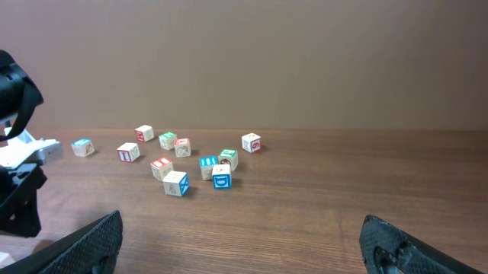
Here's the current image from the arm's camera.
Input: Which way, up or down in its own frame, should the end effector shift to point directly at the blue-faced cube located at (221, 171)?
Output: Move down.
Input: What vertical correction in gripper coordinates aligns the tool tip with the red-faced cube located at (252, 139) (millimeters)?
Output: You'd move 148 mm down.
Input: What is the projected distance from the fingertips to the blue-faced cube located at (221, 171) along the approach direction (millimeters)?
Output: 276 mm in the pointing direction.
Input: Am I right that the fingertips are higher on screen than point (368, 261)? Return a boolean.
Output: True.
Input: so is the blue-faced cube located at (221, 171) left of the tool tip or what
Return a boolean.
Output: true
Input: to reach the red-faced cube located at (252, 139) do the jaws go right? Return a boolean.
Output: true
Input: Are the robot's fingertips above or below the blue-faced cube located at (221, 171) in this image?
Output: In the image, the robot's fingertips are below the blue-faced cube located at (221, 171).
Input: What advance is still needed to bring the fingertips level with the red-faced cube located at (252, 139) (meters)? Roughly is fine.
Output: Looks like 0.39 m.
